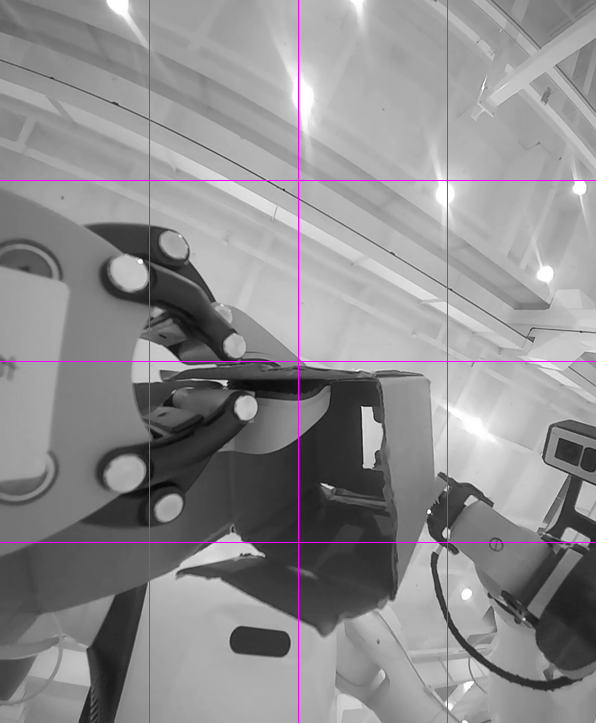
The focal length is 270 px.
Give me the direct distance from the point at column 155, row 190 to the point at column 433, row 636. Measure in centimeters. 840 cm
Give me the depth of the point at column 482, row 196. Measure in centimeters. 367 cm
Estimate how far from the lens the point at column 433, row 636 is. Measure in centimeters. 432 cm
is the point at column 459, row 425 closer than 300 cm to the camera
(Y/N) N
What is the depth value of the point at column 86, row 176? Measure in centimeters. 368 cm
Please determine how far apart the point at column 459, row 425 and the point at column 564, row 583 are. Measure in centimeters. 502 cm
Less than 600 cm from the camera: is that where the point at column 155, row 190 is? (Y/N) Y
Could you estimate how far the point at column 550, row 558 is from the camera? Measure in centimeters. 14 cm
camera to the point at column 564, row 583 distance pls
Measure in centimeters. 12 cm
